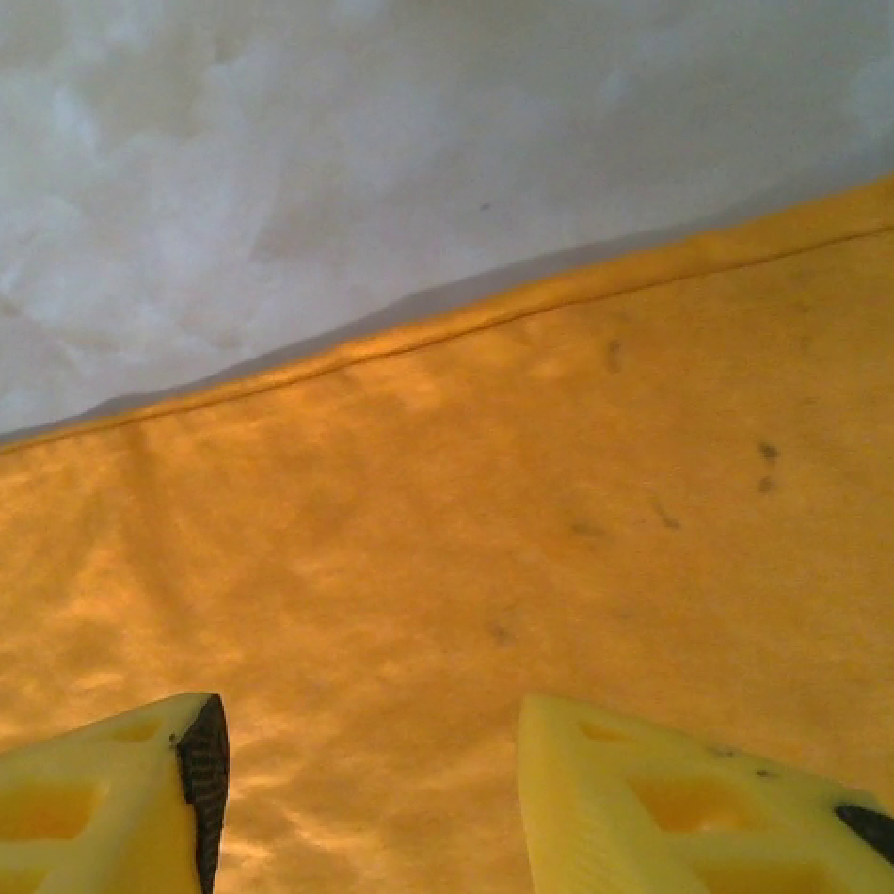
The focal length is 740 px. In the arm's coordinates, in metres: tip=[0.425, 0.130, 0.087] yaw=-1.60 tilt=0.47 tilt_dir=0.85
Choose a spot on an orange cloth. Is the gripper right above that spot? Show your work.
Orange cloth: at (652, 484)
Where the gripper would land: (492, 563)
Offset right in the image ≈ 0.031 m
Offset up in the image ≈ 0.020 m
Image right, in the arm's axes = (cos(yaw), sin(yaw)) = (cos(-1.60), sin(-1.60)) = (-0.029, -1.000)
Image up, in the arm's axes = (-sin(yaw), cos(yaw)) = (1.000, -0.029)
Move = offset right × image right + offset up × image up = 0.031 × (-0.029, -1.000) + 0.020 × (1.000, -0.029) = (0.019, -0.032) m
New position = tip + move = (0.425, 0.130) + (0.019, -0.032) = (0.444, 0.098) m
Distance to move = √(0.019² + (-0.032)²) = 0.037 m
Lined up (within 0.02 m)? 0.037 ≥ 0.02, so no
